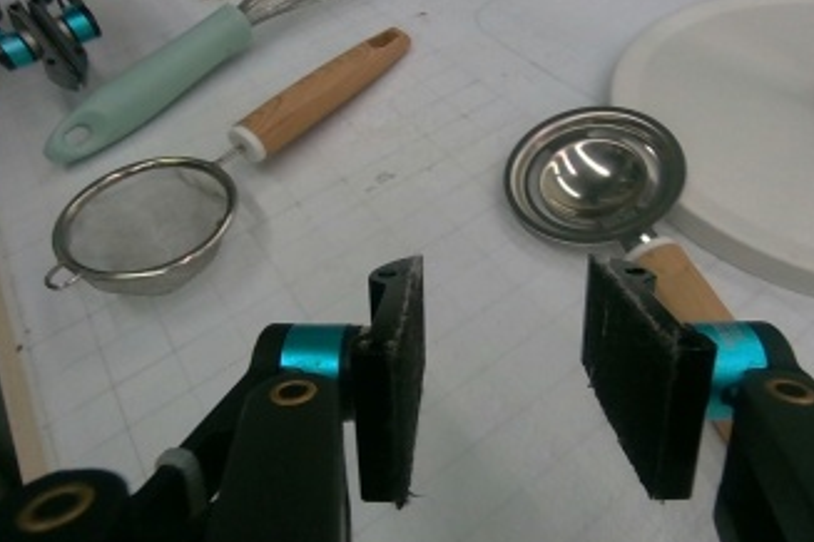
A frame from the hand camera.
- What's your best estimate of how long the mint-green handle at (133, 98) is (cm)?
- 12.6 centimeters
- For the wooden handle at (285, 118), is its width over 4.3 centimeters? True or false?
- false
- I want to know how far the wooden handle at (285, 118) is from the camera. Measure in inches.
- 9.8 inches
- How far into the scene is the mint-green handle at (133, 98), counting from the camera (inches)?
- 10.9 inches
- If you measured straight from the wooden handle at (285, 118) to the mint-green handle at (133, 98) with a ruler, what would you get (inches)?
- 3.7 inches
